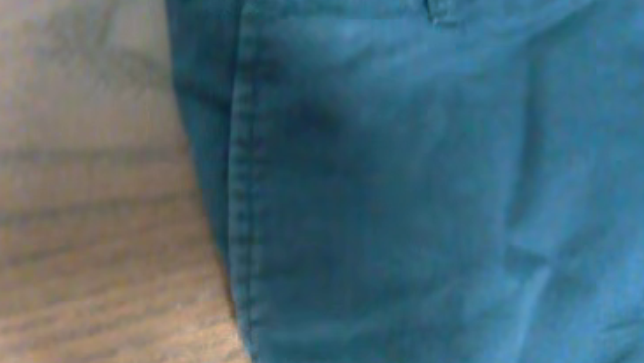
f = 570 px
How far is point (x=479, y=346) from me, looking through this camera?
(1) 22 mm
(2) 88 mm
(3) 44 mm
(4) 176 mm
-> (4)
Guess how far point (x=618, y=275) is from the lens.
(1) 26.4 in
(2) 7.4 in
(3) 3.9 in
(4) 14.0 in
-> (2)
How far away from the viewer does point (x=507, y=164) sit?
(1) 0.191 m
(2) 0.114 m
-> (1)
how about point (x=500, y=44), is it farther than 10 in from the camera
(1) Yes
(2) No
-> (2)
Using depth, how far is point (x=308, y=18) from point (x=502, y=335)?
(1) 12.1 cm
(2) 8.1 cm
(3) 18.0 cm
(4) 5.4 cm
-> (1)
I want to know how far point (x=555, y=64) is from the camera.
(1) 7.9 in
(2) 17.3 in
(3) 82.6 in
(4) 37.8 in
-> (1)
